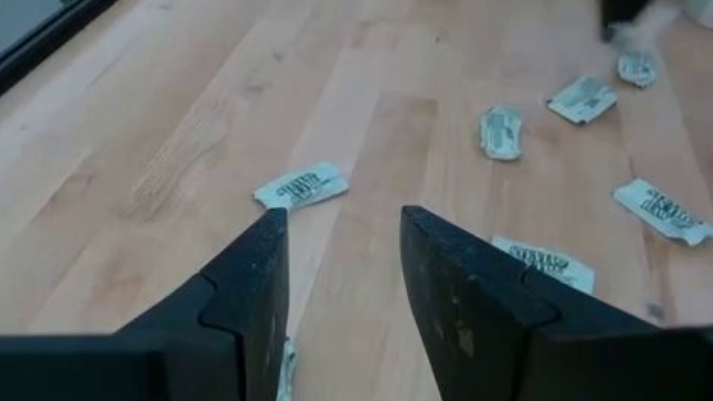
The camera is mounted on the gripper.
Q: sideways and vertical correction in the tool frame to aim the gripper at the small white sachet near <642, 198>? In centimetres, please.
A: To center the small white sachet near <642, 198> on the tool axis, the gripper moves 22.3 centimetres to the right and 9.7 centimetres down.
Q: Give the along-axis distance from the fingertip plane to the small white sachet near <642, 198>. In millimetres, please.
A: Approximately 200 millimetres.
